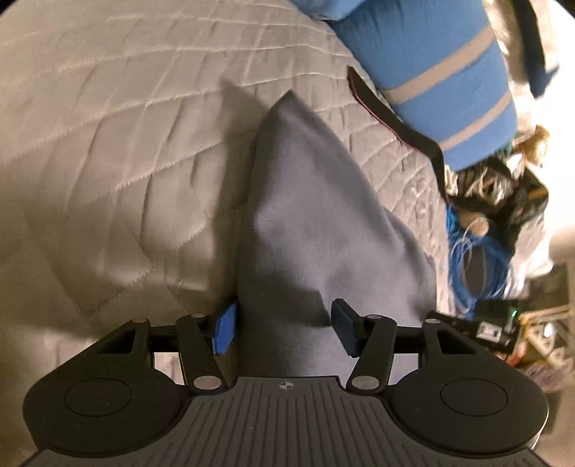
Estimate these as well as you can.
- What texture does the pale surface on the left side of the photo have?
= It has a quilted texture with stitched lines and puffy sections.
- Of pixel (387, 69) and pixel (194, 225), which one is farther from the camera?
= pixel (387, 69)
- So how far away from us is the pale quilted bedspread at (119, 151) in this picture? In centimetres, please.
= 11.6
- How far away does pixel (311, 257) sit from the point where this was shot? In centimetres, please.
= 16.2
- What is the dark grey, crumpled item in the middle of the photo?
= A piece of cloth.
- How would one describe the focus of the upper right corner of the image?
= Blurry and out of focus.
- Let me check the distance from pixel (280, 330) to the pale quilted bedspread at (119, 151). In centimetres, please.
= 13.1
